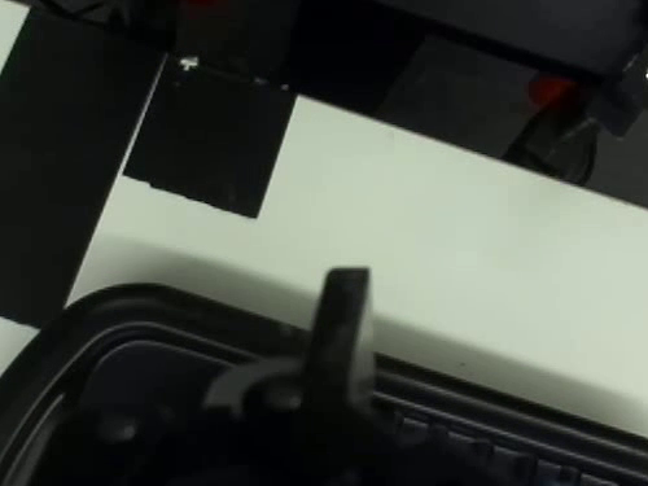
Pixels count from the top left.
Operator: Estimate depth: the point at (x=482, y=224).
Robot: 35.9 centimeters
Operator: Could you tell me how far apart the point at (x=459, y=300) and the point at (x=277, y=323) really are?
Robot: 7.5 centimeters
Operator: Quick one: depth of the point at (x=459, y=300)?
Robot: 35.3 centimeters
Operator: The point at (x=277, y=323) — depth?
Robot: 31.7 centimeters
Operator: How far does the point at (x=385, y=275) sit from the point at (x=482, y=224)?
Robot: 4.3 centimeters
